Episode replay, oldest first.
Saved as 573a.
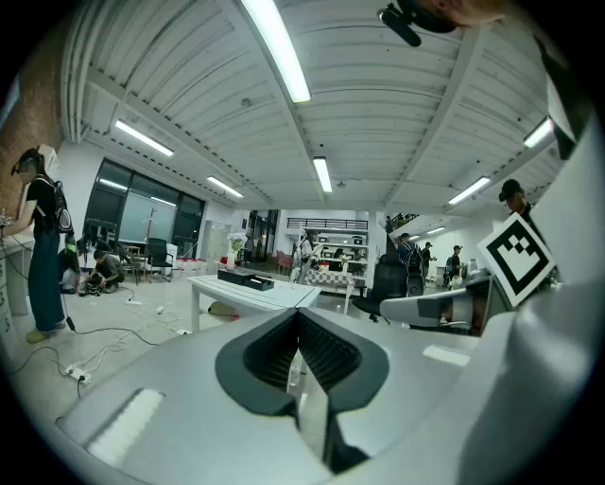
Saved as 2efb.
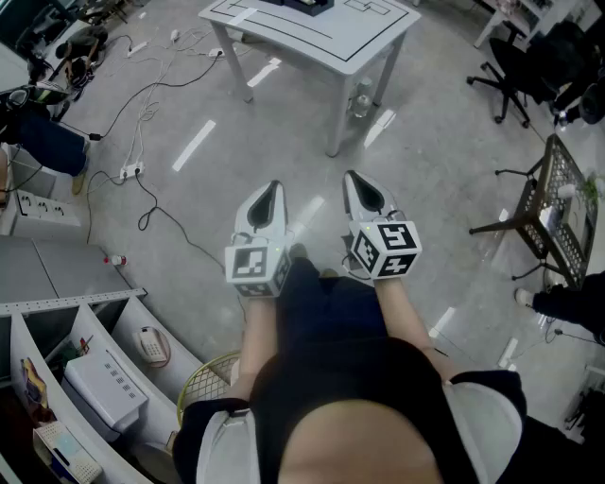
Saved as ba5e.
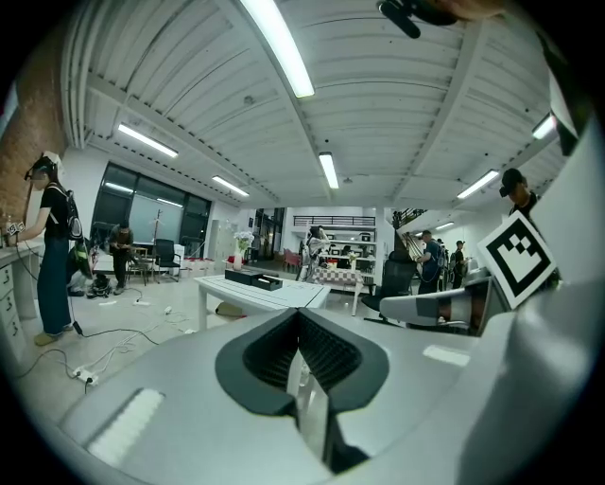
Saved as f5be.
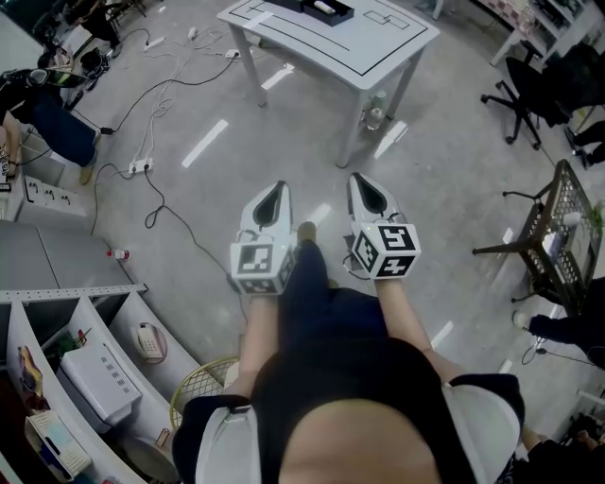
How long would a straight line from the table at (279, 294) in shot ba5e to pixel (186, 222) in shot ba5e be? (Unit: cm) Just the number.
476
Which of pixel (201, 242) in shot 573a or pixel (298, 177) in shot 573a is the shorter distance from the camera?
pixel (298, 177) in shot 573a
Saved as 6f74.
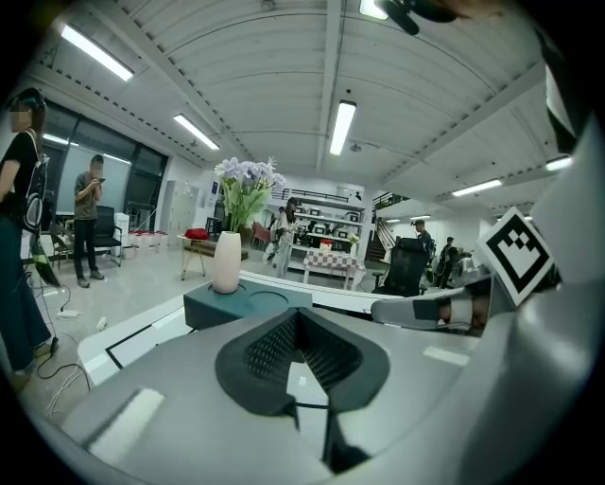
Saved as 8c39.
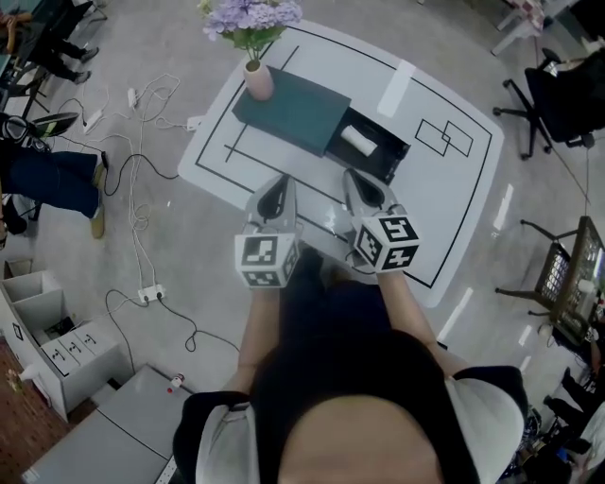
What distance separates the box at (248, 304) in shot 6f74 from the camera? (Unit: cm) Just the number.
24
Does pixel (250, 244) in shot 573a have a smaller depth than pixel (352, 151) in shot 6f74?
no
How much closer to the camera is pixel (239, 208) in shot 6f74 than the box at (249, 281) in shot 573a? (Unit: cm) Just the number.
59
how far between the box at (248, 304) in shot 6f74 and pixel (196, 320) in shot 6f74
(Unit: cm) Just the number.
11
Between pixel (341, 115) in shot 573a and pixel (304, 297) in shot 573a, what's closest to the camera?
pixel (304, 297) in shot 573a
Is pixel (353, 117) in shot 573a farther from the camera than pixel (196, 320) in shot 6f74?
yes
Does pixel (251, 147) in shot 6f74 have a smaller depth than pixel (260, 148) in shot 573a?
no
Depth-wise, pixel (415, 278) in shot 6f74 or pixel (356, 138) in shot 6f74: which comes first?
pixel (415, 278) in shot 6f74
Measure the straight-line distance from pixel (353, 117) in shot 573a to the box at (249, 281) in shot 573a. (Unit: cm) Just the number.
233
